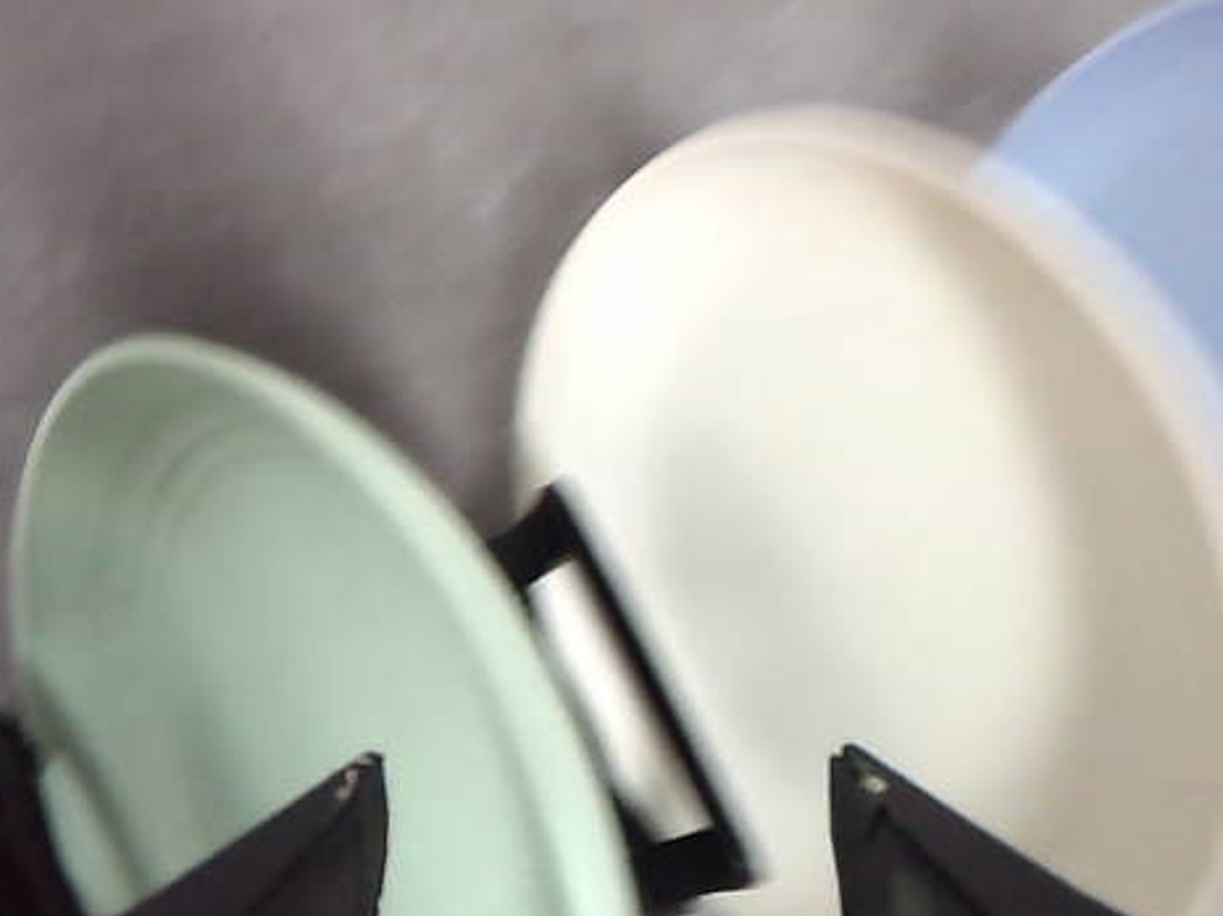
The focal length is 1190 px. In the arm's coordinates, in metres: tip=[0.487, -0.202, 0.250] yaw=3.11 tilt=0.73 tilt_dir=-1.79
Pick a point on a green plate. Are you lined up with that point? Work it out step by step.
Green plate: pixel (256, 606)
Spot straight below the gripper: (555, 884)
Offset right in the image ≈ -0.057 m
Offset up in the image ≈ 0.062 m
Image right, in the arm's axes = (cos(yaw), sin(yaw)) = (cos(3.11), sin(3.11)) = (-1.000, 0.032)
Image up, in the arm's axes = (-sin(yaw), cos(yaw)) = (-0.032, -1.000)
Move = offset right × image right + offset up × image up = -0.057 × (-1.000, 0.032) + 0.062 × (-0.032, -1.000) = (0.055, -0.064) m
New position = tip + move = (0.487, -0.202) + (0.055, -0.064) = (0.542, -0.266) m
Length of the move = √(0.055² + (-0.064)²) = 0.084 m
Lined up (within 0.02 m)? 0.084 ≥ 0.02, so no
